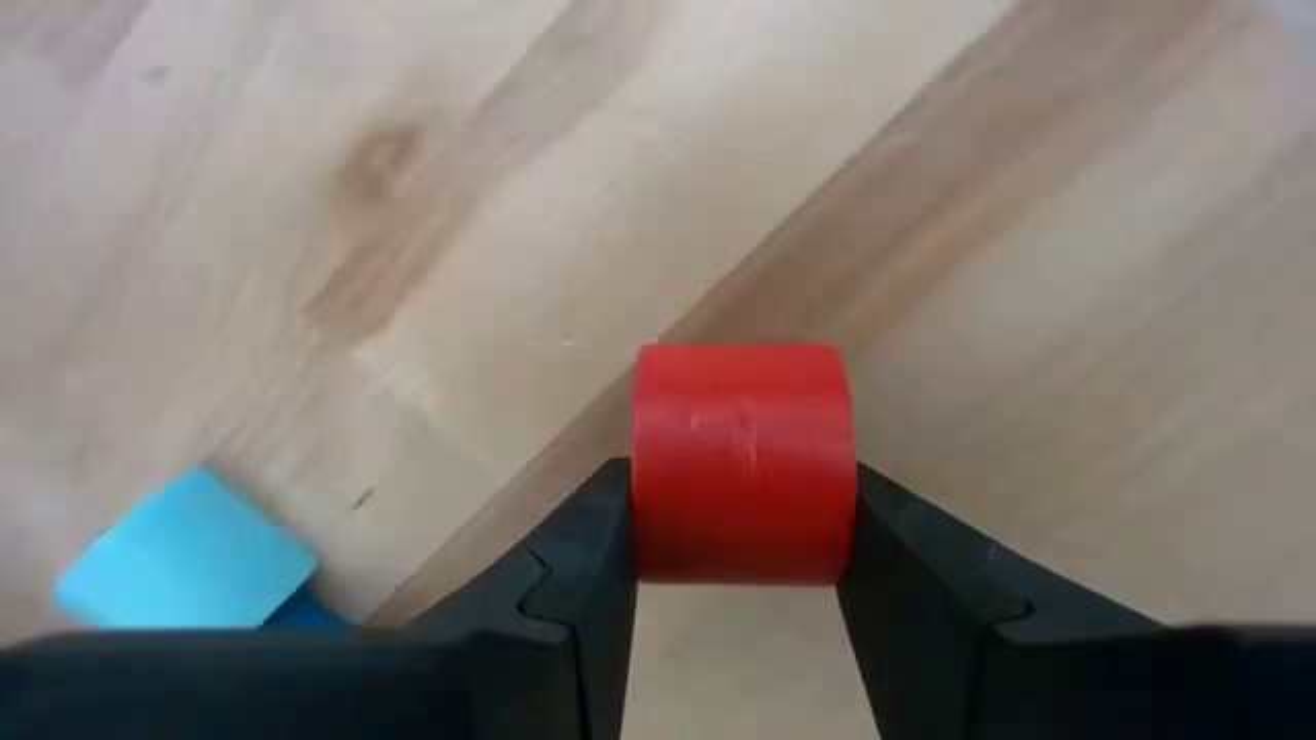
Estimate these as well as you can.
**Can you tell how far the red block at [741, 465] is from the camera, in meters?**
0.091 m.

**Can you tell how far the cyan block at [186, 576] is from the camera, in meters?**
0.114 m.

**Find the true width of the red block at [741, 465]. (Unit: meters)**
0.030 m.

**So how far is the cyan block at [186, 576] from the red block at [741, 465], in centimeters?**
9.9 cm.

